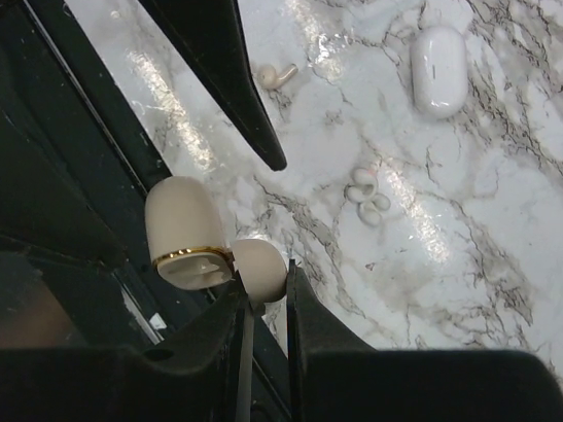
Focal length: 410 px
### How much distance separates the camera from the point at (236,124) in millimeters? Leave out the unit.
108

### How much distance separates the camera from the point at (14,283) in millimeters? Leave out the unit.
375

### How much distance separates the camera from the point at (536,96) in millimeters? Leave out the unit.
319

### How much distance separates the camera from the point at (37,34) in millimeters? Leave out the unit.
339

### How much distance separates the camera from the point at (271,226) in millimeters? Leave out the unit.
352

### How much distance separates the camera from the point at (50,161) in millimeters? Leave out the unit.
356

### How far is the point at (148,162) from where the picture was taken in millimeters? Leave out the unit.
352

